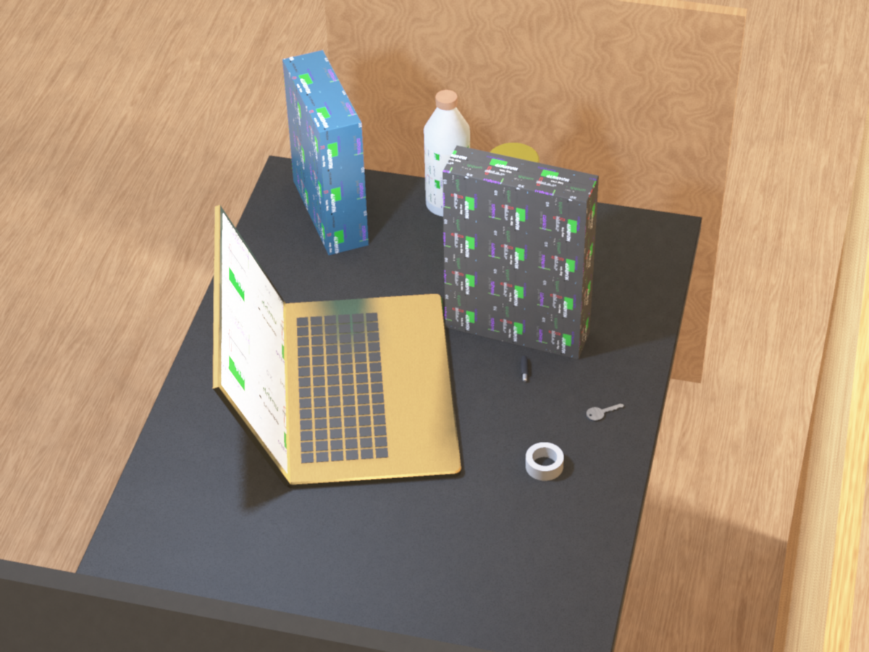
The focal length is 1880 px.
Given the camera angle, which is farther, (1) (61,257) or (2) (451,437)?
(1) (61,257)

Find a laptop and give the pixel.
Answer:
(332, 377)

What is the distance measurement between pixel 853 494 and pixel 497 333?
3.194 feet

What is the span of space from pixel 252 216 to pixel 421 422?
1.601 ft

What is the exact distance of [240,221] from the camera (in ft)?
8.98

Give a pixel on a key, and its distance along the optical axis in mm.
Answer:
(599,413), 2455 mm

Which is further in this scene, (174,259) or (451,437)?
(174,259)

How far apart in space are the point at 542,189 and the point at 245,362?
1.409 feet

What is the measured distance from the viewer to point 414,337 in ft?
8.36

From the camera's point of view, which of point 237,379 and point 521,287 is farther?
point 521,287

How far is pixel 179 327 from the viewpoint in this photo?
11.816ft

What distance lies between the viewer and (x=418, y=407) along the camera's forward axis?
2457 millimetres

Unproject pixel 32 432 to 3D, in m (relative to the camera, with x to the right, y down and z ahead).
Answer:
(-0.729, 0.193, 3.417)

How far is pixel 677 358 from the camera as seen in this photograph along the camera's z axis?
11.300 ft

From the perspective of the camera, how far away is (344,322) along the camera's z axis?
8.426 feet

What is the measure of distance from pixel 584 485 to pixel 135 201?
68.98 inches

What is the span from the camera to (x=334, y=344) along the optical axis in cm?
254.1

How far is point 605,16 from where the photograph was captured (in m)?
2.95

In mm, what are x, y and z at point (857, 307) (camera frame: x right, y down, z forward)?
(424, -19, 1888)
